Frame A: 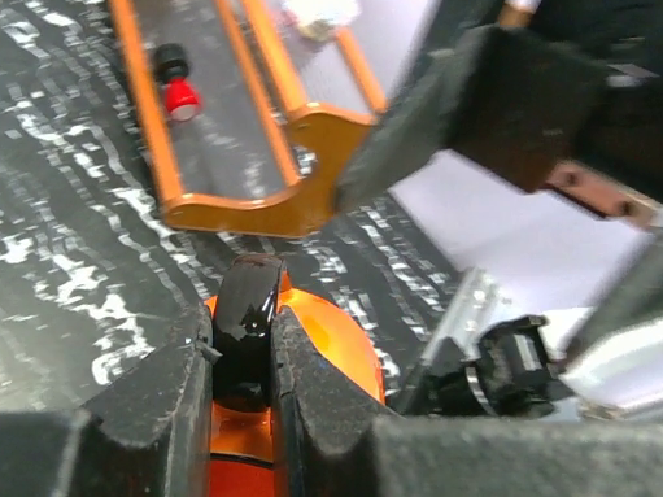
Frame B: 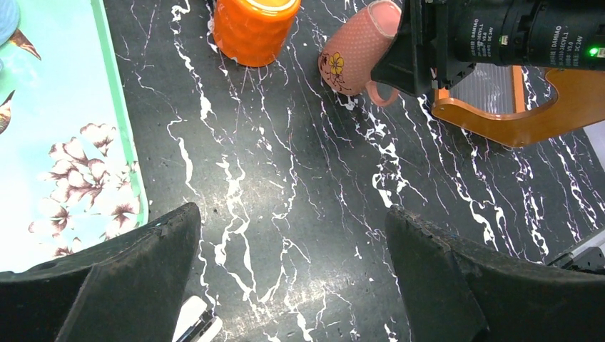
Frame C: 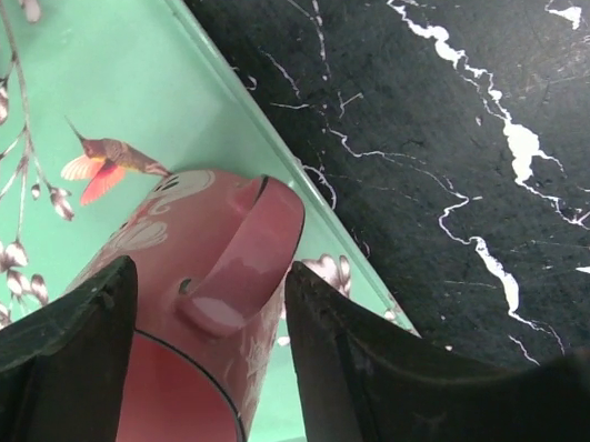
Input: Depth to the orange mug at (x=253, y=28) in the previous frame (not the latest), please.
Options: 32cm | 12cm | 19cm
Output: 32cm
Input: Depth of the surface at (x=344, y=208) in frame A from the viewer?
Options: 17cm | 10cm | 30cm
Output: 17cm
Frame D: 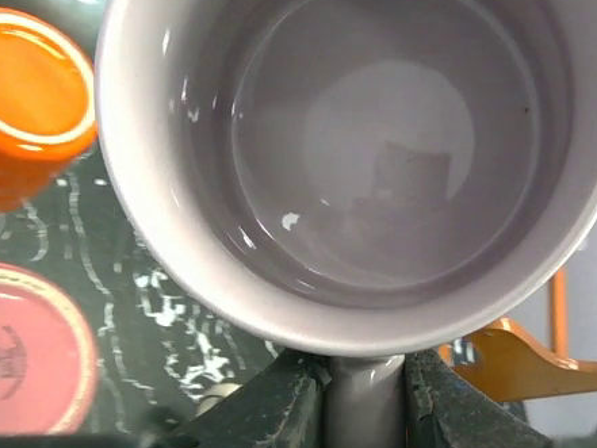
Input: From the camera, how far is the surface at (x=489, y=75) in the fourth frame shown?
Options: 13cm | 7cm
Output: 13cm
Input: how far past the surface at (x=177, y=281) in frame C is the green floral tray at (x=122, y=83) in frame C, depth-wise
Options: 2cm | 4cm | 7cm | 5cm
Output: 7cm
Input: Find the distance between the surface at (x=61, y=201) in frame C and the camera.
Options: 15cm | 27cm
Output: 27cm
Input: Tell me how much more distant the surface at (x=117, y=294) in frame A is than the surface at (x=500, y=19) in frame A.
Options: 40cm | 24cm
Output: 24cm
